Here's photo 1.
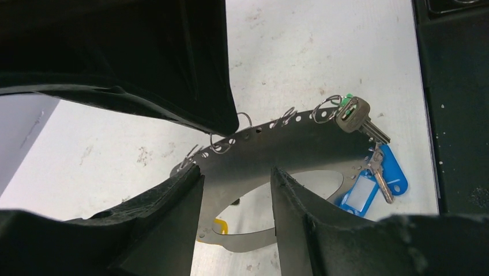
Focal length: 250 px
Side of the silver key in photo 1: right.
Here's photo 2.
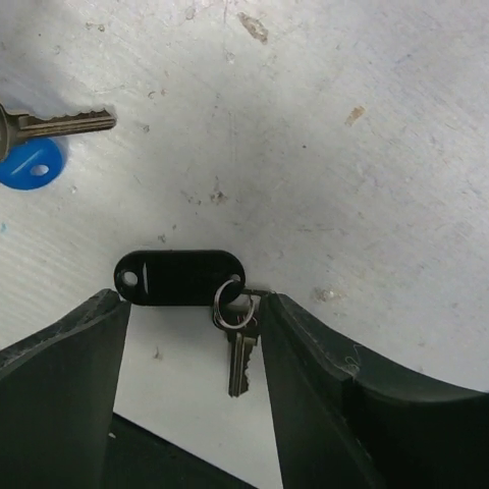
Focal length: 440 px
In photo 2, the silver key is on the left.
